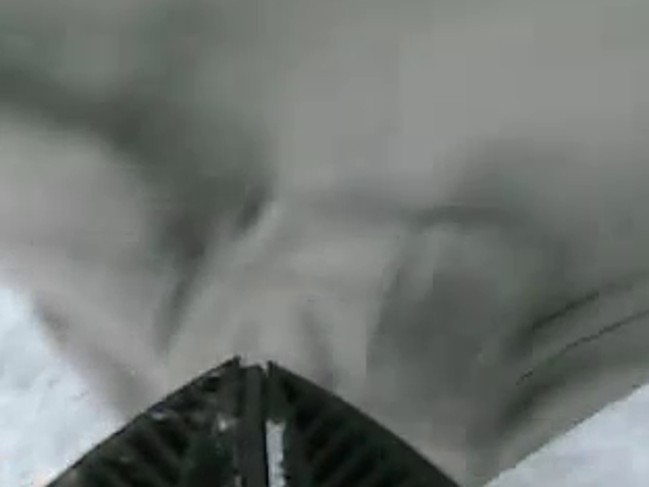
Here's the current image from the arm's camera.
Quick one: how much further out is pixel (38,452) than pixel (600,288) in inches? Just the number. 1.7
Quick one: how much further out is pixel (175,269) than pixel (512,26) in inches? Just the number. 1.3
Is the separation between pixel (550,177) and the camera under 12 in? yes
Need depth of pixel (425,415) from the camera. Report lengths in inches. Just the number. 7.7
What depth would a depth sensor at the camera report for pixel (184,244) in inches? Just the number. 7.2
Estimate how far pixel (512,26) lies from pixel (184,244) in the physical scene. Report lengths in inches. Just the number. 2.9
